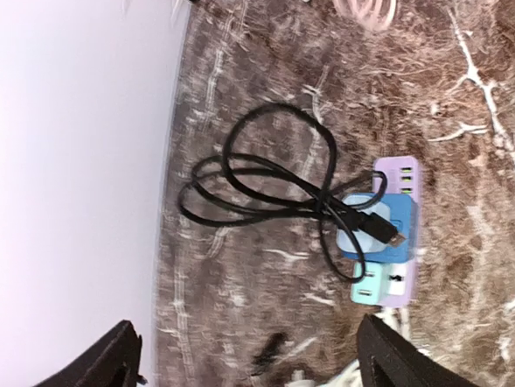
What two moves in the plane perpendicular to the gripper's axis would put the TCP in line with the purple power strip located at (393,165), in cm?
15.8 right and 2.1 down
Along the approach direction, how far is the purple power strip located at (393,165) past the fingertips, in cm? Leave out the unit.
21.4
